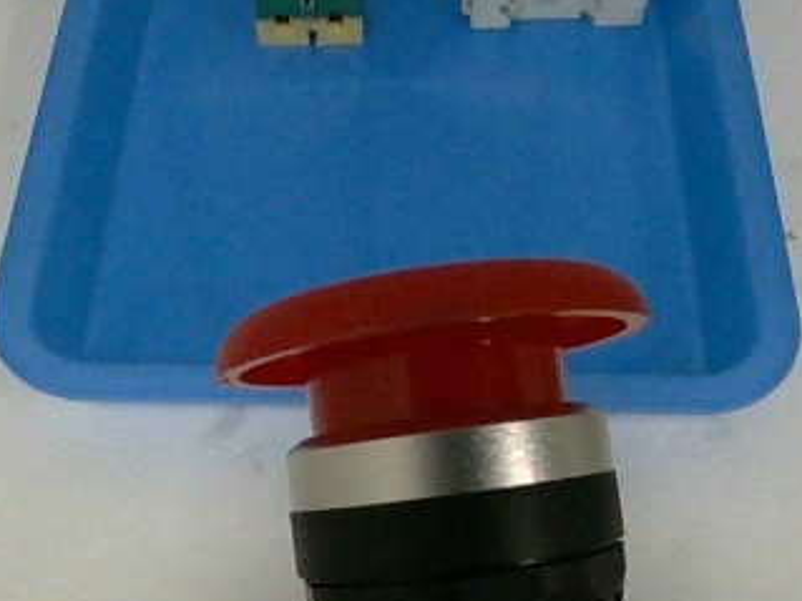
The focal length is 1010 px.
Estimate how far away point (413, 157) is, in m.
0.396
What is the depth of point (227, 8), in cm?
43.1
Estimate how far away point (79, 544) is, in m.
0.326
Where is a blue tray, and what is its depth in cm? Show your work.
Pixel: (214, 174)
Edges: (36, 123), (760, 123)
Span in the image = 760 - 36 = 724 px
Actual span: about 26.3 cm
Distance from the camera = focal length * actual span / span in the image = 1010 * 26.3 / 724 = 36.7 cm
